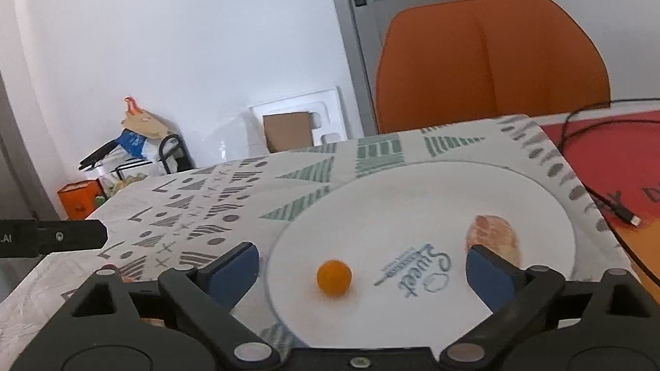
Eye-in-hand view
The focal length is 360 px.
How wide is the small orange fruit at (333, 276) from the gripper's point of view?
1.0 inches.
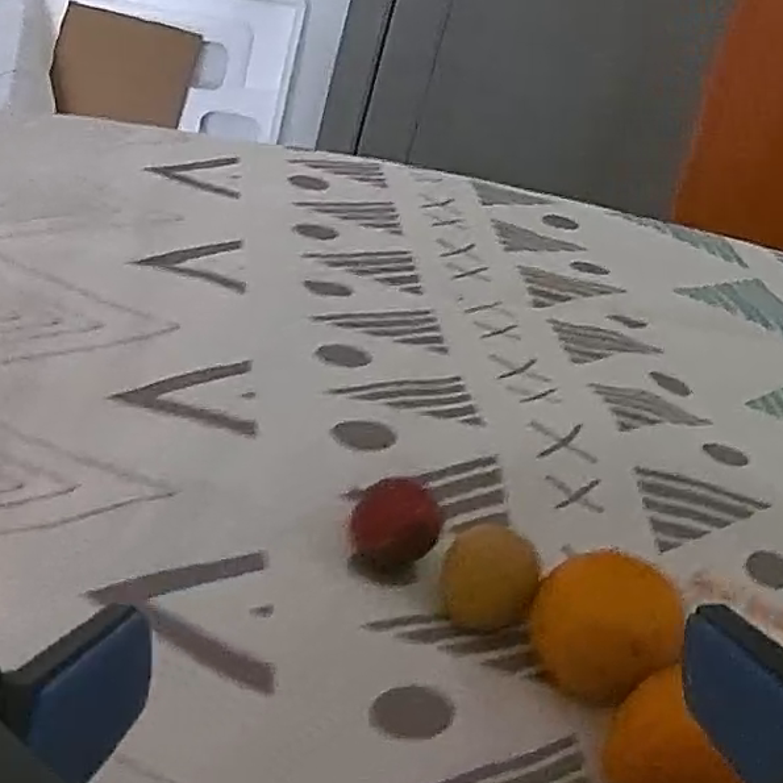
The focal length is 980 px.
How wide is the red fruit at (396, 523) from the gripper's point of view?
1.0 inches.
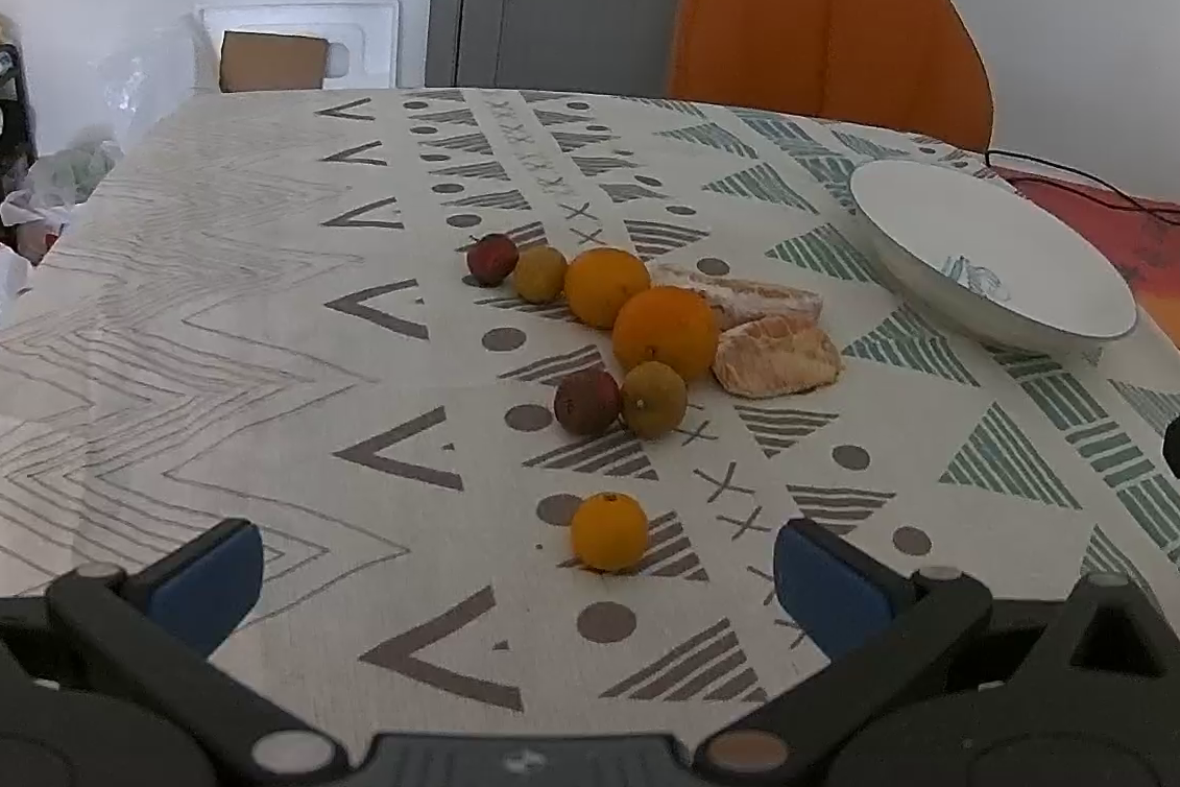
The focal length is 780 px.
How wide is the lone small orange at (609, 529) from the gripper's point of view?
1.0 inches.
